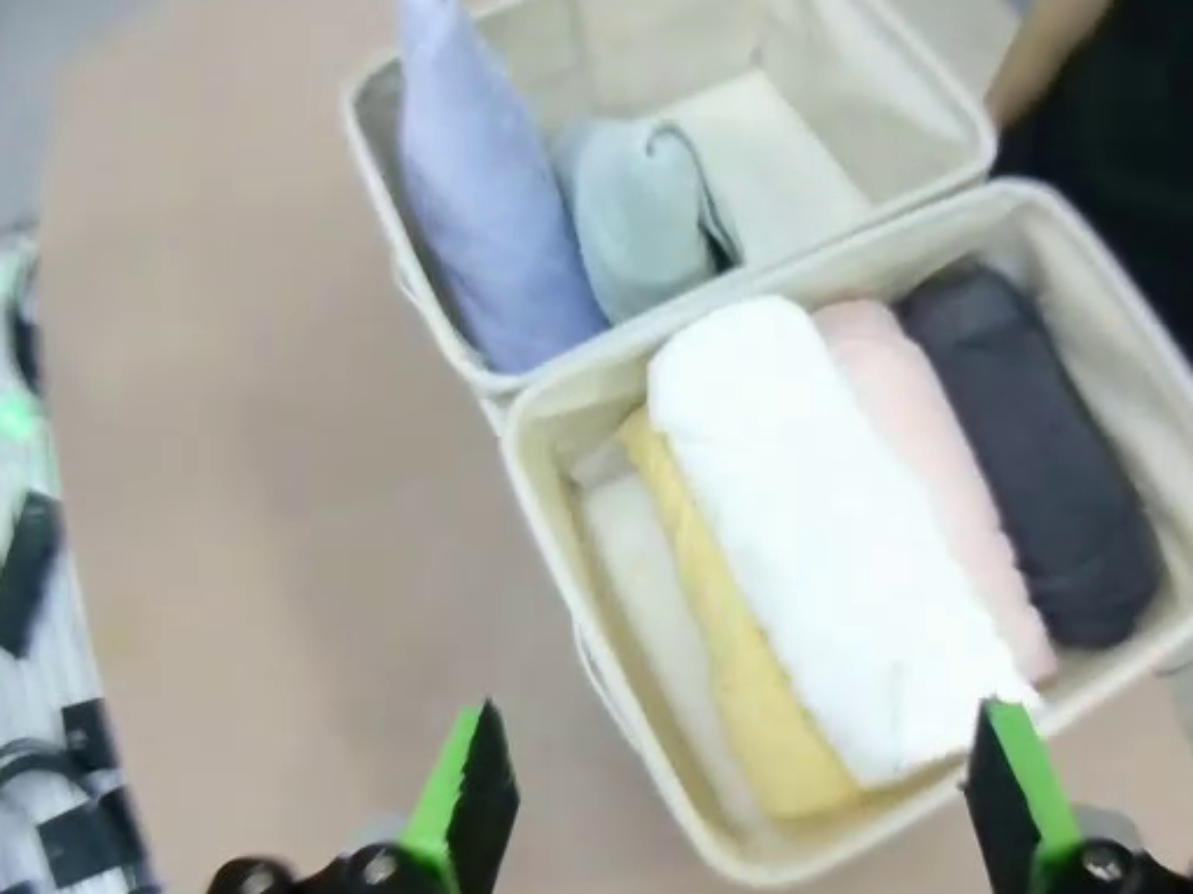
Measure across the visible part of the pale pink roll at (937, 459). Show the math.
Physical span ≈ 20.6 cm
Endpoints: (847, 302), (1054, 660)
Span in the image = √((1054 - 847)² + (660 - 302)²) = 414 px
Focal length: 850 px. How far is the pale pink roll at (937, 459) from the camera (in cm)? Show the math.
Distance from the camera = focal length · physical span / span in the image = 850 · 20.6 / 414 = 42.3 cm
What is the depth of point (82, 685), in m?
0.568
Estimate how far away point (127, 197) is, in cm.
52.4
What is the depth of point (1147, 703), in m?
0.443
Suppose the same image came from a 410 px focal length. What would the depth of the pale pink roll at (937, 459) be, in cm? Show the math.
Distance from the camera = focal length · physical span / span in the image = 410 · 20.6 / 414 = 20.4 cm
